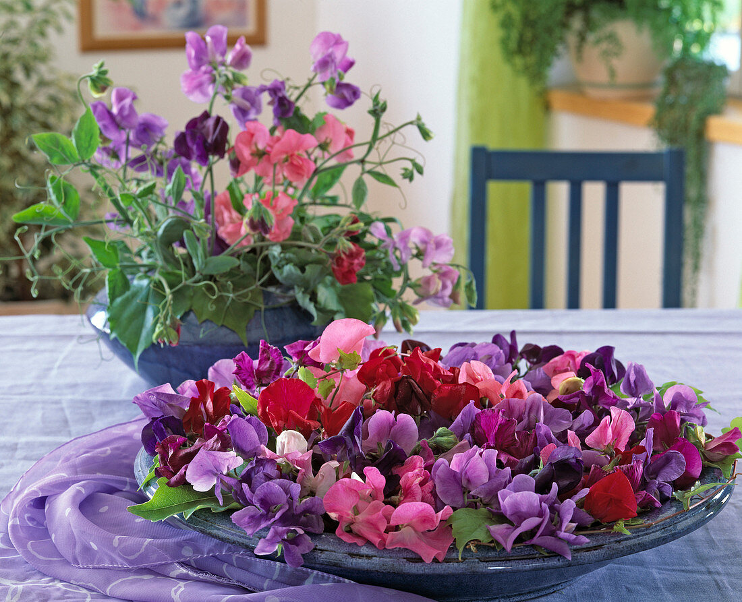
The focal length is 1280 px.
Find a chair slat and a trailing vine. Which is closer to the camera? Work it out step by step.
Chair slat: pixel (574, 245), depth ≈ 213.9 cm
Trailing vine: pixel (687, 132), depth ≈ 271.6 cm
Comparison: 213.9 < 271.6
Closer to the camera: chair slat
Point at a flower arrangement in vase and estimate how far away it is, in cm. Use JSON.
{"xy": [247, 211], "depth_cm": 135.6}
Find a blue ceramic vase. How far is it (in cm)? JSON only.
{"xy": [206, 342], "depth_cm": 136.8}
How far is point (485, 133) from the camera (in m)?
3.339
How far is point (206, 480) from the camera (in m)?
1.067
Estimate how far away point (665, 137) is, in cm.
274.4
